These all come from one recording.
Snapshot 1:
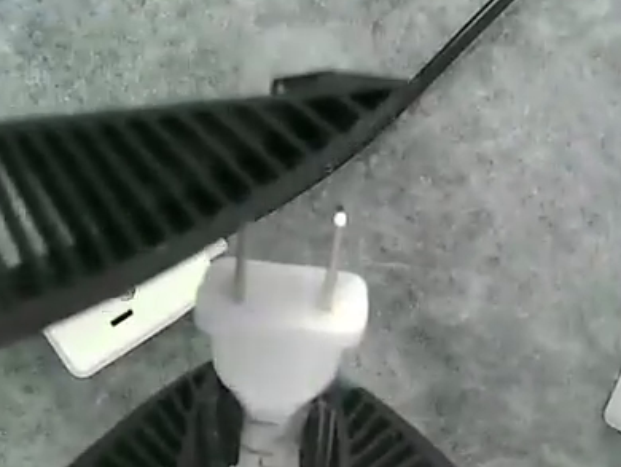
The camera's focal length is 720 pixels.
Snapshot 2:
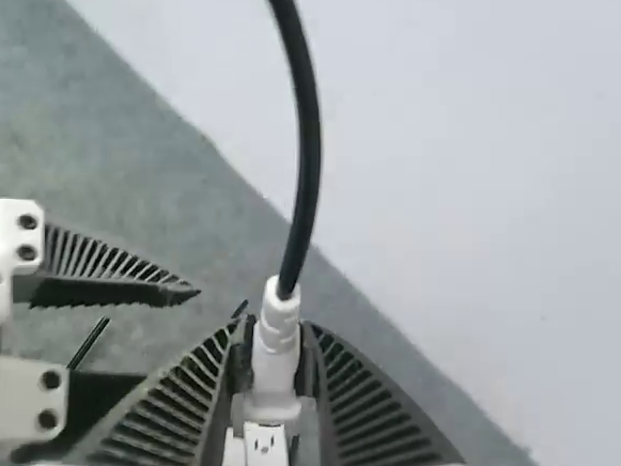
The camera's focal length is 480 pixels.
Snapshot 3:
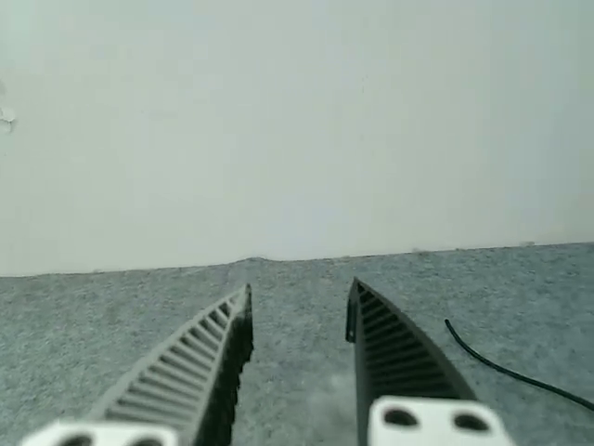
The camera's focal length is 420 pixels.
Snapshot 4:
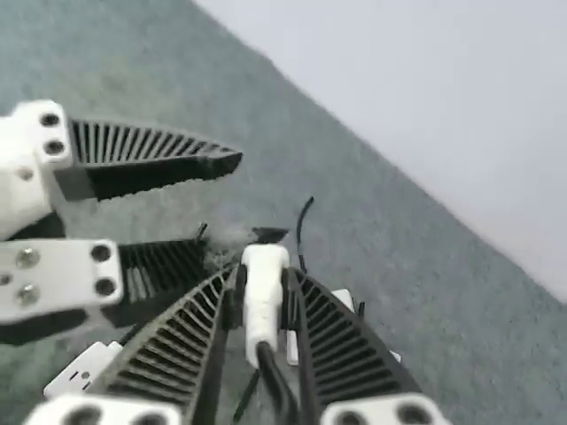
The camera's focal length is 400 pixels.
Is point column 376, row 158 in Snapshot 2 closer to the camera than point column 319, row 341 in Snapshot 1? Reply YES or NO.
NO.

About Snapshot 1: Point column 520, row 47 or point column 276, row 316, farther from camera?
Point column 520, row 47.

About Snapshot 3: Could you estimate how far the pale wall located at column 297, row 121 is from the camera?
42.8 centimetres.

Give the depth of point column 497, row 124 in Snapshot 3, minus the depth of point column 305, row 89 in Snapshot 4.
-10.4 centimetres.

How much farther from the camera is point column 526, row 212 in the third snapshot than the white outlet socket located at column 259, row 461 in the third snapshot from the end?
12.5 centimetres.

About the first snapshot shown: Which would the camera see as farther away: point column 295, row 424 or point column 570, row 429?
Point column 570, row 429.

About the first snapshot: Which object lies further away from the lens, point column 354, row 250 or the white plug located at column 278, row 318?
Point column 354, row 250.

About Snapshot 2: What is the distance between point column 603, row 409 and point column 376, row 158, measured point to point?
31.6 centimetres.

